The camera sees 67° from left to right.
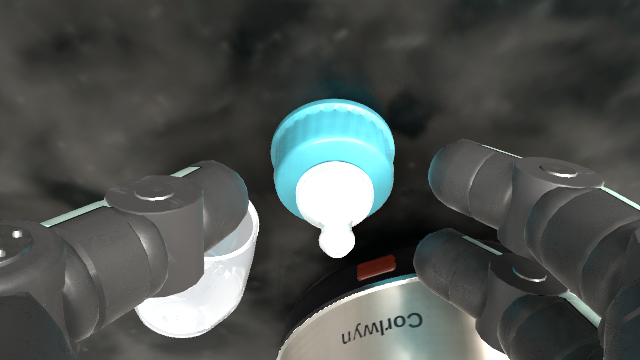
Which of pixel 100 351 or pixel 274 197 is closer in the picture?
pixel 274 197

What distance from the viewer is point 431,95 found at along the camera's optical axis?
0.546ft

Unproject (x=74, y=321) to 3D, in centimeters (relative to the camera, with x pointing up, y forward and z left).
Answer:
(-2.8, 9.7, 4.9)

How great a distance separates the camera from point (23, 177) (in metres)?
0.188

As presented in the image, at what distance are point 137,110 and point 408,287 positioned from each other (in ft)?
0.394

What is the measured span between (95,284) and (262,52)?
0.289 feet

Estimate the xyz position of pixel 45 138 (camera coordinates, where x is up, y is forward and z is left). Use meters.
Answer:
(0.015, 0.176, 0.100)

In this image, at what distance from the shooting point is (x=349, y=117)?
16.2 cm

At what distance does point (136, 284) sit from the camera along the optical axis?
10.8 cm

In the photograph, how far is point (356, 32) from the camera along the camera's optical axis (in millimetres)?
151

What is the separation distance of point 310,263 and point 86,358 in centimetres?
15.3

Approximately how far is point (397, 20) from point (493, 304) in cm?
8.8

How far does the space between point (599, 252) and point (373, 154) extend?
0.250ft

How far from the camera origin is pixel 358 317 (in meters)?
0.189

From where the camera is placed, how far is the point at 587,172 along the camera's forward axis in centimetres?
12.3

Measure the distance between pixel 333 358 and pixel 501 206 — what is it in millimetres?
95

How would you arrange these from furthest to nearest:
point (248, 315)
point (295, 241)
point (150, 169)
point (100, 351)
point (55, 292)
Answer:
point (100, 351) > point (248, 315) > point (295, 241) > point (150, 169) > point (55, 292)

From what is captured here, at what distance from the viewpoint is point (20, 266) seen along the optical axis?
3.37 inches

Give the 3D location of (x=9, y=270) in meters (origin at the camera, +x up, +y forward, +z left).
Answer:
(-0.016, 0.084, 0.054)

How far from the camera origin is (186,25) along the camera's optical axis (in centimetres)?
14.9

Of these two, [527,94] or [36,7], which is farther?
[527,94]

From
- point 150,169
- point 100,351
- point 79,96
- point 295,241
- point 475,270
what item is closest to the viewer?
point 475,270

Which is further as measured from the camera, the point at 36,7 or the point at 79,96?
the point at 79,96
